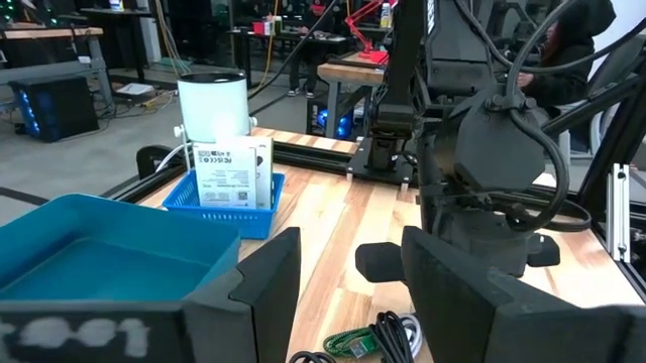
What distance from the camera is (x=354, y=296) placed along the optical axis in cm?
38.2

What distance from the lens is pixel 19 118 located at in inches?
120.08

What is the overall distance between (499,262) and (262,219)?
29.0 centimetres

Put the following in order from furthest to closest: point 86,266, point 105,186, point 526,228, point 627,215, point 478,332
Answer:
point 105,186 > point 627,215 > point 86,266 > point 526,228 > point 478,332

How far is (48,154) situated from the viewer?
8.733ft

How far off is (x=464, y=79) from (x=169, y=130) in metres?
3.54

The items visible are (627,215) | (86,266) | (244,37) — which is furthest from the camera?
(244,37)

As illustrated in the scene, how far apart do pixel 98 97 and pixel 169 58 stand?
2031 millimetres

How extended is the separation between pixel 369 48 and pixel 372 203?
82.76 inches

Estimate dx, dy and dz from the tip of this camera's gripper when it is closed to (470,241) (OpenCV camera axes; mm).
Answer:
(105, 26, 147)

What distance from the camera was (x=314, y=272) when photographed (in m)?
0.41

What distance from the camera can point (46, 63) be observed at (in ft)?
10.14

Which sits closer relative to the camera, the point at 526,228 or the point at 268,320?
the point at 268,320

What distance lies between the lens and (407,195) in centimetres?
61.2

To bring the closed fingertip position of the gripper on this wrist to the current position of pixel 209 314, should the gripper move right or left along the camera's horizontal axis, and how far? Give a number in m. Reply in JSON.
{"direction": "left", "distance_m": 0.024}

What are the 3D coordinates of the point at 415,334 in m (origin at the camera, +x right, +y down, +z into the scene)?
(0.089, 0.147, 0.319)

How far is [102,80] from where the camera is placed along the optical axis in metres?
3.45

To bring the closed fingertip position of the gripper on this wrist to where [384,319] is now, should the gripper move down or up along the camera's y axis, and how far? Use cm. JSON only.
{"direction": "down", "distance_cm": 11.1}

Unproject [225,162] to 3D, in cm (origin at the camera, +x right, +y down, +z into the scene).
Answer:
(-14.1, -3.1, 46.3)

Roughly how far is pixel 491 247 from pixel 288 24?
4.65 meters

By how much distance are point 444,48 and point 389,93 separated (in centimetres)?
24.0

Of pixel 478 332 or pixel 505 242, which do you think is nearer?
pixel 478 332

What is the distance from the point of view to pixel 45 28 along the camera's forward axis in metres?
2.94

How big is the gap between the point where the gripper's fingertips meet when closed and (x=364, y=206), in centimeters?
46.1

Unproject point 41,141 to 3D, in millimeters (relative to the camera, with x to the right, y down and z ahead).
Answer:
(-2540, -386, 2896)

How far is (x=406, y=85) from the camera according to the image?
0.54m

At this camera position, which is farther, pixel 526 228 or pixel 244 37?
pixel 244 37
